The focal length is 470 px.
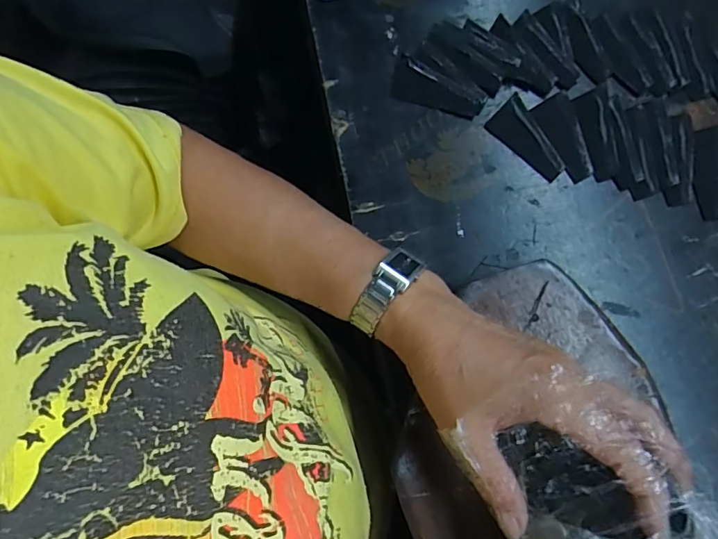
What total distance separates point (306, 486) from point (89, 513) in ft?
0.367

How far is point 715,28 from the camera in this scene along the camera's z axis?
0.360 meters

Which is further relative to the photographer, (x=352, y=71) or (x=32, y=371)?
(x=352, y=71)

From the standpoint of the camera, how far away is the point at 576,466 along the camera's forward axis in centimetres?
22.5

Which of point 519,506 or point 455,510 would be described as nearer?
point 519,506

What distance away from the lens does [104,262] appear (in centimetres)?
18.3

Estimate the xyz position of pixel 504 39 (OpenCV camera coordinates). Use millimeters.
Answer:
(111, -176, 363)

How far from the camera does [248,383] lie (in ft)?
0.716

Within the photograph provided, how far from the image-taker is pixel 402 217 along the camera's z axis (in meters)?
0.347

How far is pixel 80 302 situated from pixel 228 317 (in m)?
0.068

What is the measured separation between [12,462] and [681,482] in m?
0.262

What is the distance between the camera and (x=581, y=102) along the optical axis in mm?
352

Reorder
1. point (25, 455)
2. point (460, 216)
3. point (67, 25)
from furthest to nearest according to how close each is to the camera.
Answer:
point (67, 25) > point (460, 216) > point (25, 455)

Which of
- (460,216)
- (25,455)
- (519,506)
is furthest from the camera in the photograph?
(460,216)

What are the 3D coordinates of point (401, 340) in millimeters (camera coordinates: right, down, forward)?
(24, 40, 269)

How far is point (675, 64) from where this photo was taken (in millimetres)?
352

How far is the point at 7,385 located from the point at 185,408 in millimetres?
60

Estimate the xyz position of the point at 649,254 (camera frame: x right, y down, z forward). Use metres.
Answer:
(0.206, -0.011, 0.337)

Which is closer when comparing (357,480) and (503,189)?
(357,480)

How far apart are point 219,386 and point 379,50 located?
289 mm

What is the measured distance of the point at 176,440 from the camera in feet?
0.580

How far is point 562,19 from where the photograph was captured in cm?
36.3

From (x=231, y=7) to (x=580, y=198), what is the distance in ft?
1.381
